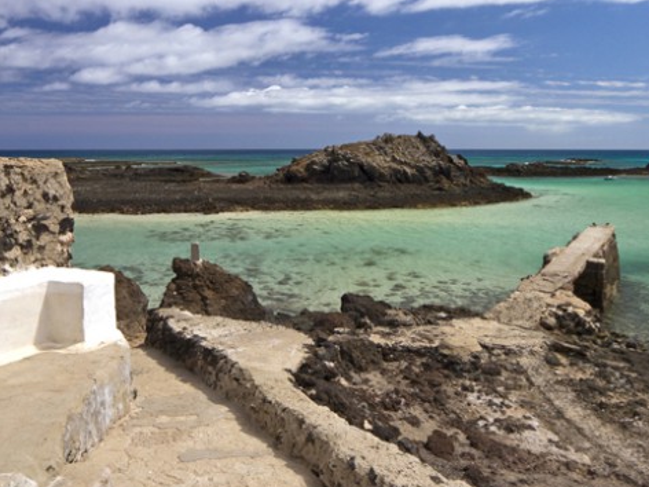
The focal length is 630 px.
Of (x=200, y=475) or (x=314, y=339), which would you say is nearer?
(x=200, y=475)

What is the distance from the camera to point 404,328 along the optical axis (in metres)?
7.98

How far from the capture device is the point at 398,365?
6.69m

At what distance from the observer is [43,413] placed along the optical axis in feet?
11.9

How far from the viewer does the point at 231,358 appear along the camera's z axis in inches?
214

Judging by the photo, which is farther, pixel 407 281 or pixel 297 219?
pixel 297 219

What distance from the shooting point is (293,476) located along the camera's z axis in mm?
3881

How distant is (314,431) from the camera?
3.99 metres

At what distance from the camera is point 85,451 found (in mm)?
3849

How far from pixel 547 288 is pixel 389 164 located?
25114 mm

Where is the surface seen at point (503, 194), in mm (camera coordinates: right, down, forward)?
(9211, -2520, 32065)

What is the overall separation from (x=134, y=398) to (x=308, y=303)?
616 cm

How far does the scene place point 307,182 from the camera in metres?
34.3

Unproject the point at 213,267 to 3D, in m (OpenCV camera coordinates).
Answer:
(-1.66, 0.35, 9.54)

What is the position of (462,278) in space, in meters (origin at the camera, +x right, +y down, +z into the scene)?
(2.84, 0.71, 12.92)

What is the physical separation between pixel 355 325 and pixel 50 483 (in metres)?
5.61

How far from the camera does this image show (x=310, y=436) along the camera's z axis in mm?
4007

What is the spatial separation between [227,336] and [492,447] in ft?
8.63

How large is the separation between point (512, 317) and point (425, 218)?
15359 millimetres

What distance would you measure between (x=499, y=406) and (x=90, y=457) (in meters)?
3.64

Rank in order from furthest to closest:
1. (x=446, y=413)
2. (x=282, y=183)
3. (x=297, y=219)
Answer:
(x=282, y=183) > (x=297, y=219) > (x=446, y=413)

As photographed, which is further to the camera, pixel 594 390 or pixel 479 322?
pixel 479 322

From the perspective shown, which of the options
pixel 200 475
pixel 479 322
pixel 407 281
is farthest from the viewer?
pixel 407 281
